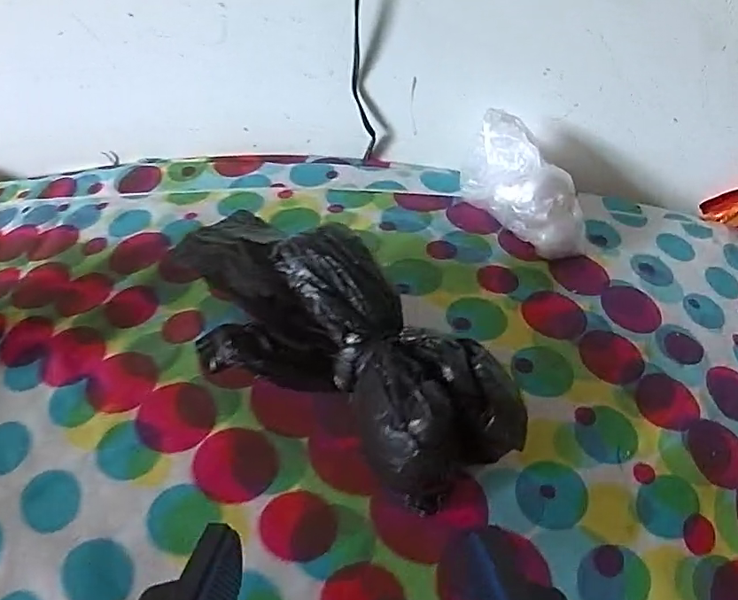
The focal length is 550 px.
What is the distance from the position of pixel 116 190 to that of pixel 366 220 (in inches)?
5.99

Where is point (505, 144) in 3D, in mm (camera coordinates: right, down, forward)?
(65, -76, 248)

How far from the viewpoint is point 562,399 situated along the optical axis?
187 mm

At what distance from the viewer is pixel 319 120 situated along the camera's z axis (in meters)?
0.30

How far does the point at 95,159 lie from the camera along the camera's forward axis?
0.32 meters

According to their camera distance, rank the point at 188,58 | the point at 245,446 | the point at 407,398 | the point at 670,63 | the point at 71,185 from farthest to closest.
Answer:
the point at 71,185, the point at 188,58, the point at 670,63, the point at 245,446, the point at 407,398

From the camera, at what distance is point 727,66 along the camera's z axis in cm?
23.4

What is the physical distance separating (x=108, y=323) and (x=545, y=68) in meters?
0.25

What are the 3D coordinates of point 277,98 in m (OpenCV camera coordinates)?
(-0.050, -0.115, 0.290)

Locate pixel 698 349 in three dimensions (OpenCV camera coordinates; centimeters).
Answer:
(14.5, 1.6, 20.8)

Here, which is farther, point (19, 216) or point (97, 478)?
point (19, 216)

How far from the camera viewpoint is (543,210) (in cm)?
23.2

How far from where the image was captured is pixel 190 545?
143 millimetres

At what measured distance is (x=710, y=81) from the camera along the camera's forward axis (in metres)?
0.24

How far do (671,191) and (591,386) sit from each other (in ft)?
0.57

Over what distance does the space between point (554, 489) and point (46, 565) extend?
16.5cm

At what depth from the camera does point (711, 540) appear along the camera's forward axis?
14.2 centimetres

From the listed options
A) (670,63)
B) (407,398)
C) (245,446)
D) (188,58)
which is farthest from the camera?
(188,58)

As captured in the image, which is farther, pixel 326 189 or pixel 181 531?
pixel 326 189

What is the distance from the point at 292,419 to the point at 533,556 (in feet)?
0.30

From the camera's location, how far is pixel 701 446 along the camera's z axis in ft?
0.56

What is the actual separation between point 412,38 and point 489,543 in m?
0.24
